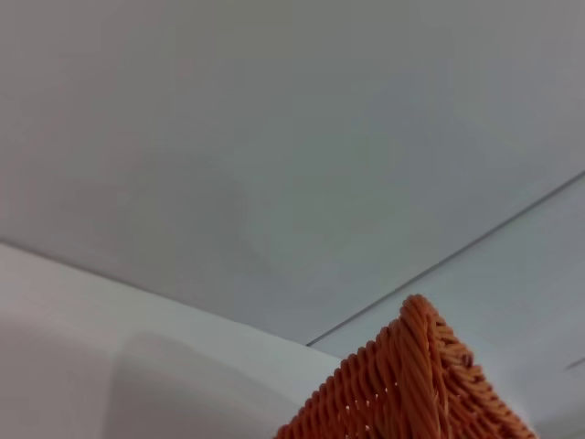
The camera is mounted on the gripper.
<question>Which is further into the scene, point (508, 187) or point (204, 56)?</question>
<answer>point (508, 187)</answer>
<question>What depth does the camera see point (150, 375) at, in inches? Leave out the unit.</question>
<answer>12.6</answer>
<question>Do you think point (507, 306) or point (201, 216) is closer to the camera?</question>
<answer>point (201, 216)</answer>
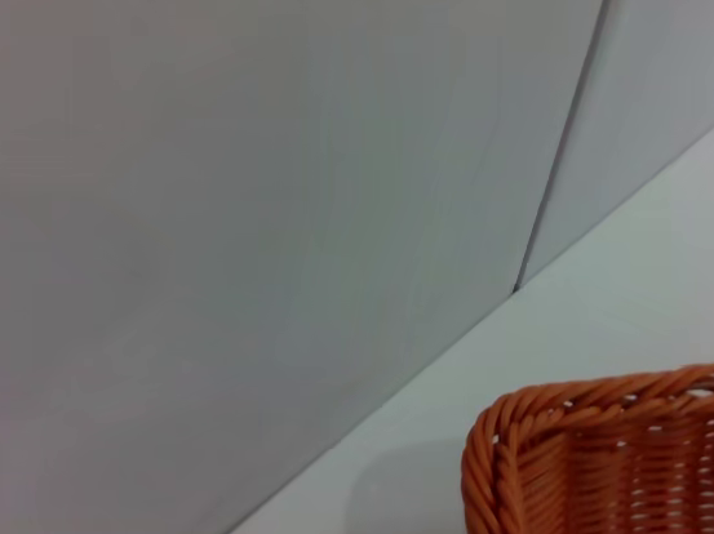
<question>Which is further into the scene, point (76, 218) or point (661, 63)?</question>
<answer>point (661, 63)</answer>
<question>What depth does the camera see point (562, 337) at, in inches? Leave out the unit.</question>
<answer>14.4</answer>
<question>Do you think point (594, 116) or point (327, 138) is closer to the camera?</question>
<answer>point (327, 138)</answer>
